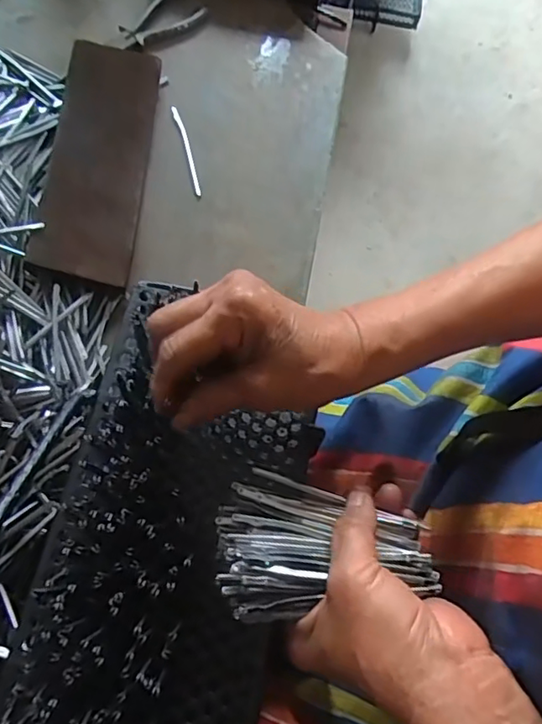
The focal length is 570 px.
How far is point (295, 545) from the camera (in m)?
0.29
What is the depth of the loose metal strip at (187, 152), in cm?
55.2
